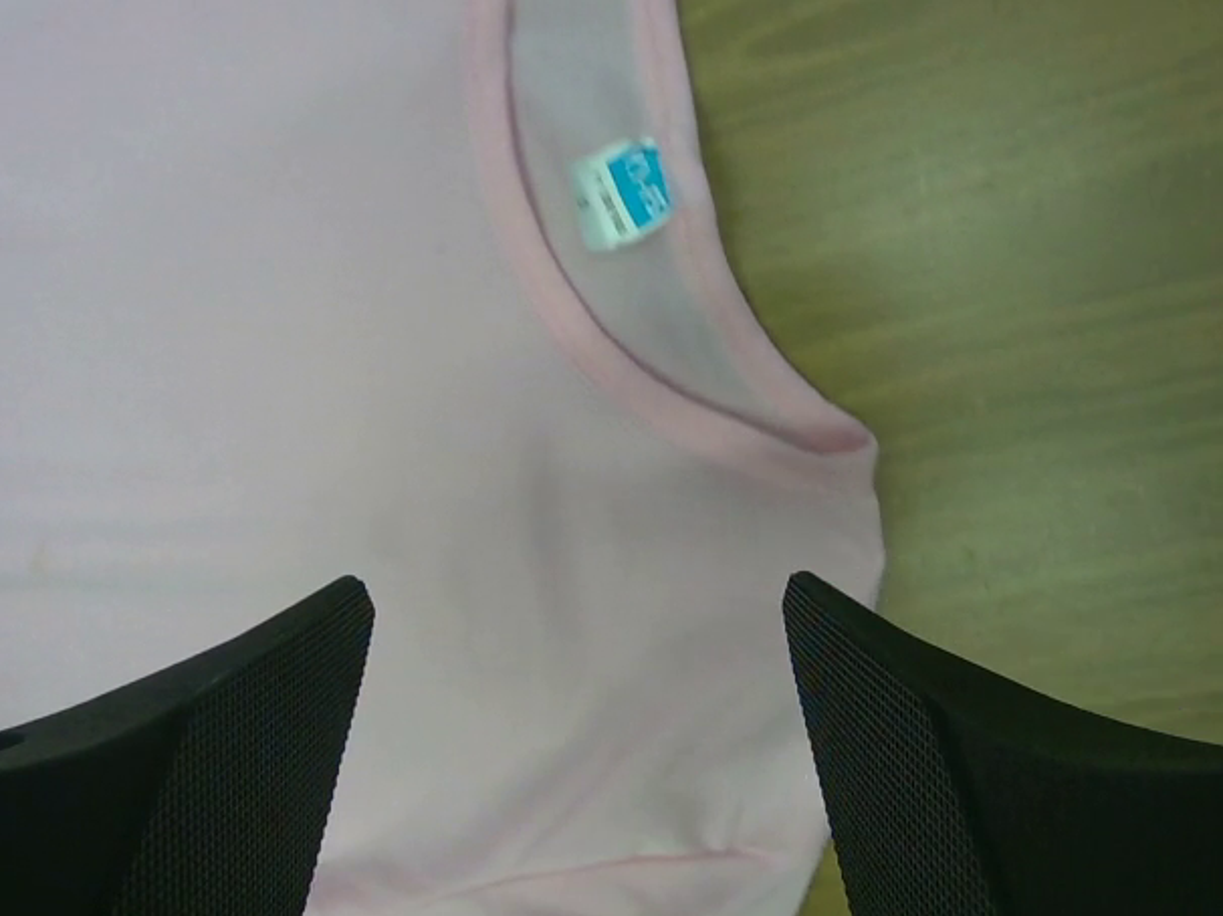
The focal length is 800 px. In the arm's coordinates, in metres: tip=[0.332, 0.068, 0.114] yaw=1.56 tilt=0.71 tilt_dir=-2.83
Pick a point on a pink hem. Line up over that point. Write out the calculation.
Pink hem: pixel (810, 454)
Going straight down, the gripper lands at: (668, 490)
Offset right in the image ≈ 0.041 m
Offset up in the image ≈ 0.011 m
Image right, in the arm's axes = (cos(yaw), sin(yaw)) = (cos(1.56), sin(1.56)) = (0.011, 1.000)
Image up, in the arm's axes = (-sin(yaw), cos(yaw)) = (-1.000, 0.011)
Move = offset right × image right + offset up × image up = 0.041 × (0.011, 1.000) + 0.011 × (-1.000, 0.011) = (-0.011, 0.041) m
New position = tip + move = (0.332, 0.068) + (-0.011, 0.041) = (0.321, 0.109) m
Distance to move = √((-0.011)² + 0.041²) = 0.042 m
Lined up before moving (within 0.02 m)? 0.042 ≥ 0.02, so no
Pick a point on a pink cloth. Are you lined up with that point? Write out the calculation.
Pink cloth: pixel (295, 333)
Going straight down, the gripper lands at: (668, 490)
Offset right in the image ≈ -0.122 m
Offset up in the image ≈ 0.047 m
Image right, in the arm's axes = (cos(yaw), sin(yaw)) = (cos(1.56), sin(1.56)) = (0.011, 1.000)
Image up, in the arm's axes = (-sin(yaw), cos(yaw)) = (-1.000, 0.011)
Move = offset right × image right + offset up × image up = -0.122 × (0.011, 1.000) + 0.047 × (-1.000, 0.011) = (-0.048, -0.121) m
New position = tip + move = (0.332, 0.068) + (-0.048, -0.121) = (0.284, -0.053) m
Distance to move = √((-0.048)² + (-0.121)²) = 0.130 m
Lined up (within 0.02 m)? 0.130 ≥ 0.02, so no
